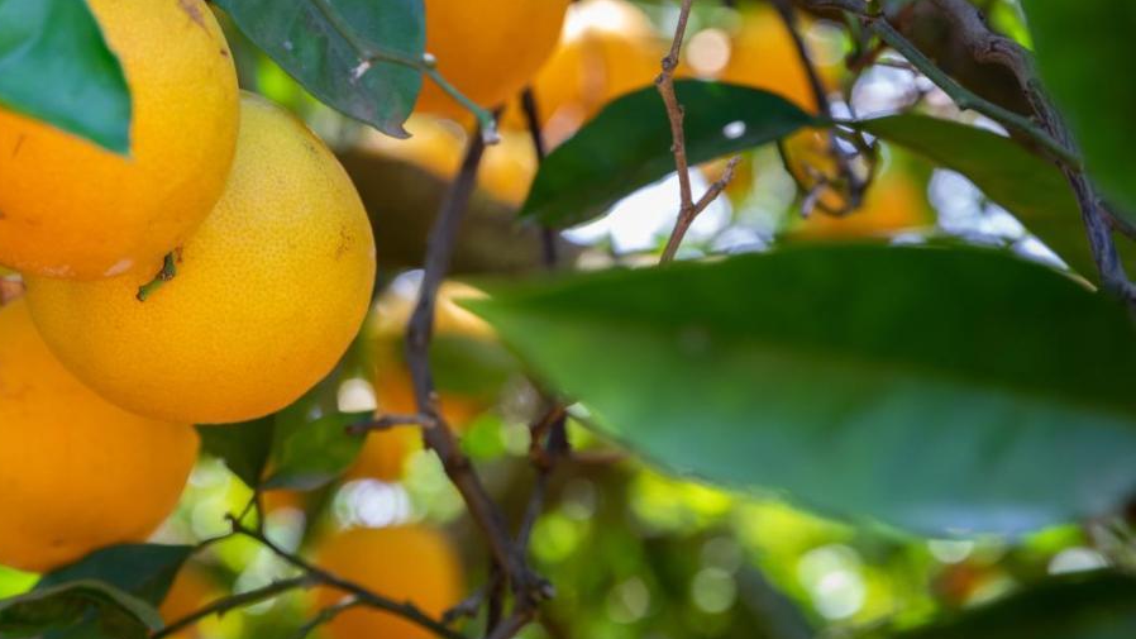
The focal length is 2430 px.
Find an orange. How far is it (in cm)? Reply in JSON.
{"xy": [229, 291], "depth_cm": 52.8}
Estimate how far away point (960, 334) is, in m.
0.401
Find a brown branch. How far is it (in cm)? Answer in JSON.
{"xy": [688, 5], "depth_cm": 54.1}
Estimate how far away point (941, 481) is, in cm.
38.3
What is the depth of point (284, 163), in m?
0.540
